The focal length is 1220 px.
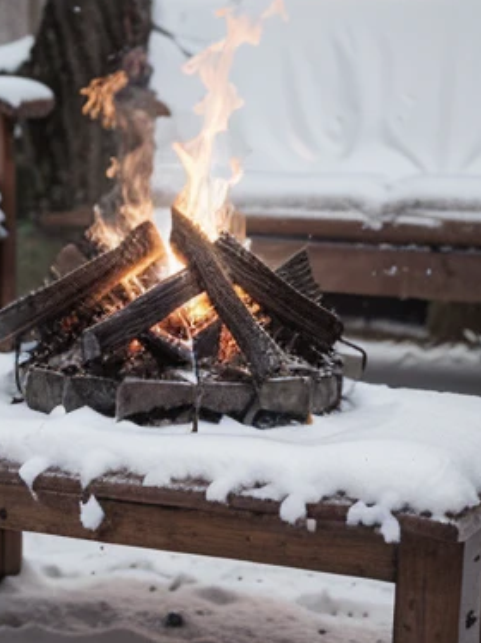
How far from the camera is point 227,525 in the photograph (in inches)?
65.2

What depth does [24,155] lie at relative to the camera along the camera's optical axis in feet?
18.0

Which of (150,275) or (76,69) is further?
(76,69)

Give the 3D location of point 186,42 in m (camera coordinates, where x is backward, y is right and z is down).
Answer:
(-4.75, -0.21, -1.09)

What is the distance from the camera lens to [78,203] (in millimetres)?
5178

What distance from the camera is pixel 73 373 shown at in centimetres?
194

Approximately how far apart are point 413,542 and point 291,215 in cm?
238

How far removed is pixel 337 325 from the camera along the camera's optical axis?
84.3 inches

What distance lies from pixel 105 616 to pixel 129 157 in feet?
7.33

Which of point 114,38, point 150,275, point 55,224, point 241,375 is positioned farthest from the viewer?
point 114,38

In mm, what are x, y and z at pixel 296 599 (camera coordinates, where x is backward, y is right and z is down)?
(-2323, 104, 523)

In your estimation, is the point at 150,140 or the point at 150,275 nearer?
the point at 150,275

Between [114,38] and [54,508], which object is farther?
[114,38]

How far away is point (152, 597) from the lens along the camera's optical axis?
229 cm

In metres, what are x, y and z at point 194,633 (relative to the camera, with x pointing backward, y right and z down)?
(-2.12, -0.08, 0.54)

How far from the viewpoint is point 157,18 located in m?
4.87

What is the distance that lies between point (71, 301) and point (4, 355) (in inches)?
10.6

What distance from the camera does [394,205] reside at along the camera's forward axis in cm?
378

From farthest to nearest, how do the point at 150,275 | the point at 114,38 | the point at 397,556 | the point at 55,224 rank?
1. the point at 114,38
2. the point at 55,224
3. the point at 150,275
4. the point at 397,556

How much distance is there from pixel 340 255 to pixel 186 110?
43.5 inches

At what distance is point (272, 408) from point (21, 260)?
151 inches

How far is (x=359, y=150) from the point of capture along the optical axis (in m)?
4.44

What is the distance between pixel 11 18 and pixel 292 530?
16466 mm
